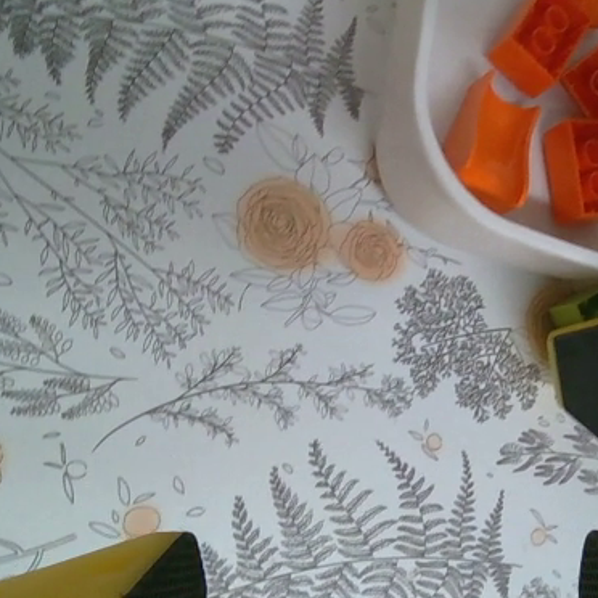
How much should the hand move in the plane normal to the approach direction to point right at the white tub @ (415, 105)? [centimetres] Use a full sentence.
In the gripper's frame, pointing the fingers straight at the white tub @ (415, 105) calls for a shift of 1 centimetre right and 5 centimetres up.

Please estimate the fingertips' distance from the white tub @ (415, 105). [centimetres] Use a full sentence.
From the end effector fingertips to the white tub @ (415, 105) it is 17 centimetres.

